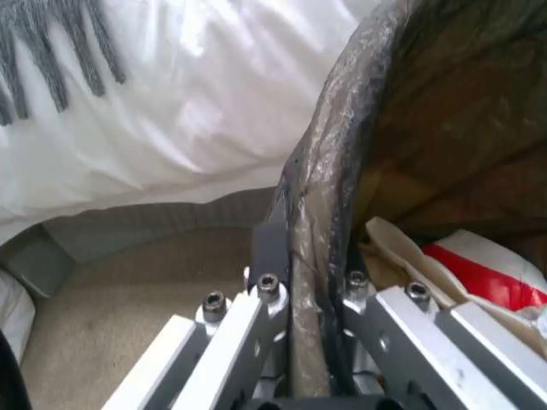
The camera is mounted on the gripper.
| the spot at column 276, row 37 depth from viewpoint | 32.1 cm |
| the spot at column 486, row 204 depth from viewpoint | 22.8 cm |
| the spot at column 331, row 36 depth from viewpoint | 31.5 cm |
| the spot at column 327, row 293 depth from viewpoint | 10.1 cm |
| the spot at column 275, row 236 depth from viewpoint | 12.0 cm |
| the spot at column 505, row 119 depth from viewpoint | 17.7 cm |
